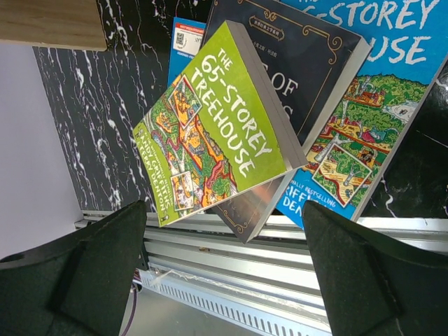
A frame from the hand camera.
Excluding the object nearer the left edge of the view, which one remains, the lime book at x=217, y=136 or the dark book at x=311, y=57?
The dark book.
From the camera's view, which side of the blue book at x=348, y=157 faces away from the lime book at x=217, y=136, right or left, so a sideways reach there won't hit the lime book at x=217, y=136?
Right.
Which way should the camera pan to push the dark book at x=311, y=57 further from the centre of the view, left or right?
Left.
